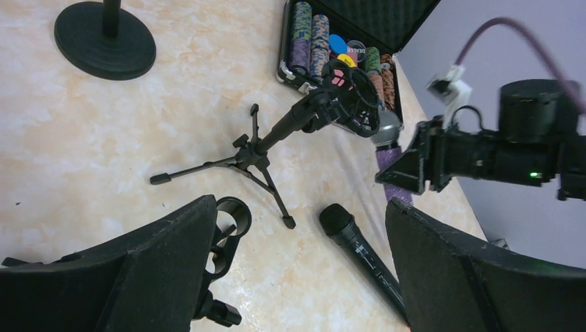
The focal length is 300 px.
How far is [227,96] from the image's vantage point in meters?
0.459

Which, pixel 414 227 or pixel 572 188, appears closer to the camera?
pixel 414 227

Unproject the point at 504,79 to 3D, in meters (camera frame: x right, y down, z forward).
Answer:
(0.487, -0.204, 0.695)

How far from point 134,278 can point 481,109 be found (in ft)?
2.794

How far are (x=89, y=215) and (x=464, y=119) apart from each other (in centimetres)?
81.9

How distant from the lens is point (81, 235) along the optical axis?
0.299 meters

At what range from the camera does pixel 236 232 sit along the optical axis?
0.662 ft

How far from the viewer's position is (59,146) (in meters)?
0.315

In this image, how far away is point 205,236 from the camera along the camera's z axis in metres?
0.134

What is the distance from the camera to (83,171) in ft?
1.050

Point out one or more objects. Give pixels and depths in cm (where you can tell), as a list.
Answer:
- ring mount [352,97]
- black microphone [356,242]: 44.2 cm

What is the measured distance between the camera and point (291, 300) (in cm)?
39.6

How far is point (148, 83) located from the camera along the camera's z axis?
1.303 feet

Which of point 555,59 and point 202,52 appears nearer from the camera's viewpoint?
point 202,52

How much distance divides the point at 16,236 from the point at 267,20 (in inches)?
19.83

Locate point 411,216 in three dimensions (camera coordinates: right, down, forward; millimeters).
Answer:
(44, 19, 114)

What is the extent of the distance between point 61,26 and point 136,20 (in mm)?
88

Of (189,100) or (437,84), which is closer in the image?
(437,84)
